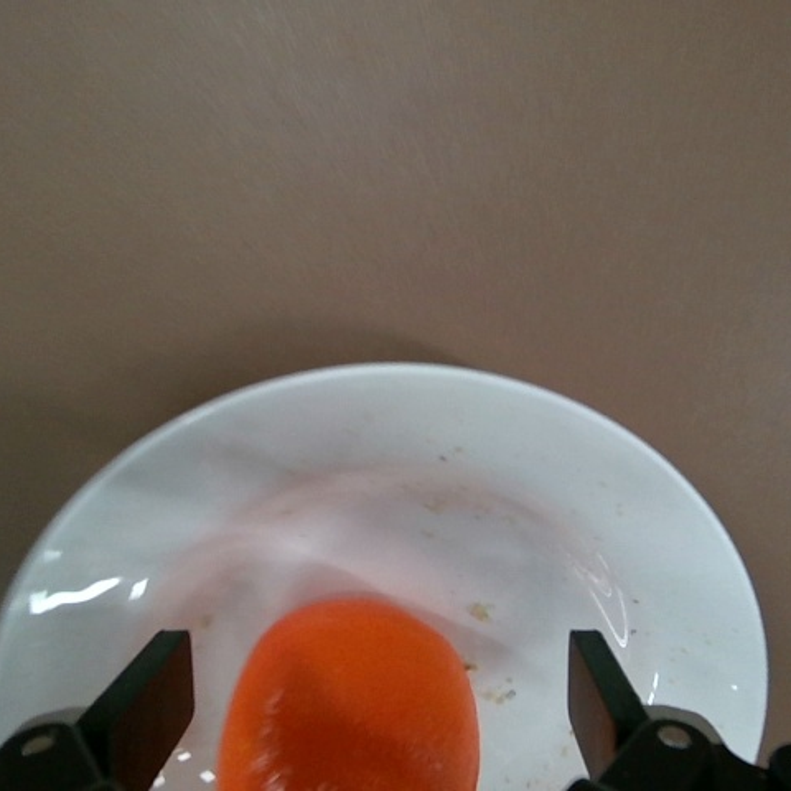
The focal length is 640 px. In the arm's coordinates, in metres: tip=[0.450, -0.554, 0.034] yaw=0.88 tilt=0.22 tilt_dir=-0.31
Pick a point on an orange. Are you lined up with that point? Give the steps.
Orange: pixel (351, 701)
Spot straight below the gripper: (378, 562)
Error right in the picture ≈ -0.009 m
Error up in the picture ≈ -0.015 m
Picture right, in the arm's axes = (cos(yaw), sin(yaw)) = (cos(0.88), sin(0.88)) = (0.637, 0.771)
Picture up, in the arm's axes = (-sin(yaw), cos(yaw)) = (-0.771, 0.637)
Move = error right · picture right + error up · picture up = -0.009 · (0.637, 0.771) + (-0.015) · (-0.771, 0.637) = (0.006, -0.016) m
Goal = tip + move = (0.450, -0.554) + (0.006, -0.016) = (0.456, -0.570) m
Length of the move = √(0.006² + (-0.016)²) = 0.017 m
Lined up (within 0.02 m)? 0.017 < 0.02, so yes
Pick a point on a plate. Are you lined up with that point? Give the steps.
Plate: pixel (384, 445)
Spot straight below the gripper: (378, 562)
Error right in the picture ≈ 0.003 m
Error up in the picture ≈ 0.043 m
Picture right, in the arm's axes = (cos(yaw), sin(yaw)) = (cos(0.88), sin(0.88)) = (0.637, 0.771)
Picture up, in the arm's axes = (-sin(yaw), cos(yaw)) = (-0.771, 0.637)
Move = error right · picture right + error up · picture up = 0.003 · (0.637, 0.771) + 0.043 · (-0.771, 0.637) = (-0.031, 0.030) m
Goal = tip + move = (0.450, -0.554) + (-0.031, 0.030) = (0.419, -0.524) m
Length of the move = √((-0.031)² + 0.030²) = 0.043 m
Lined up (within 0.02 m)? 0.043 ≥ 0.02, so no
